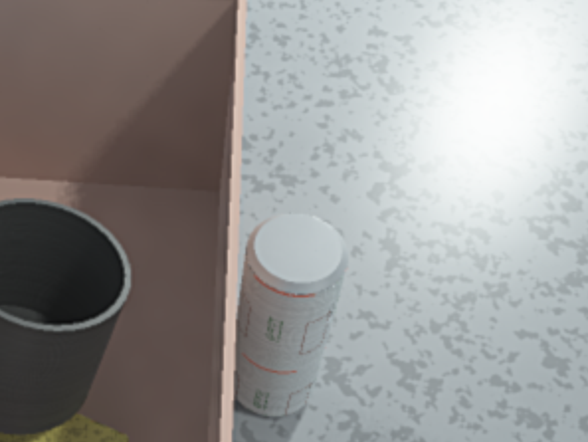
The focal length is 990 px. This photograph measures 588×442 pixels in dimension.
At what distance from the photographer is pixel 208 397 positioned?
601 mm

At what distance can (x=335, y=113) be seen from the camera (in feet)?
2.558

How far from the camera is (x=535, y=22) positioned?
0.877 meters

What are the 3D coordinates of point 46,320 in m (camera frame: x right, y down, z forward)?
(-0.141, 0.056, 0.555)

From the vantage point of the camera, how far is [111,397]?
23.30 inches

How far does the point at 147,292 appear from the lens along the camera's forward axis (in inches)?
25.43

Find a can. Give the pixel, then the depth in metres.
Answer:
[286,312], 0.514 metres

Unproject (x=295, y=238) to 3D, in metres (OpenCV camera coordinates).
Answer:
(0.001, 0.009, 0.519)

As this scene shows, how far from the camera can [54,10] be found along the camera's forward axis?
58.8 cm

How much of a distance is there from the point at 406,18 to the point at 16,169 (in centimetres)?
36.0

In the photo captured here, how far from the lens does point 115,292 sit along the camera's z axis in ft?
1.650

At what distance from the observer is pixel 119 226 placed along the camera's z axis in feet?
2.228
